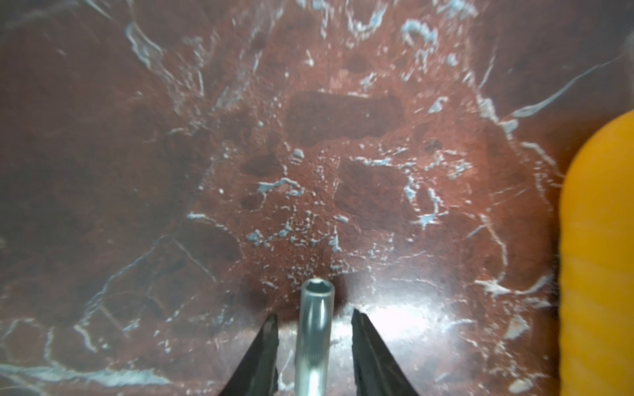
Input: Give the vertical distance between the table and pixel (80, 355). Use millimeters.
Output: 0 mm.
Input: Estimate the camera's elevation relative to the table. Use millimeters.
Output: 102 mm.
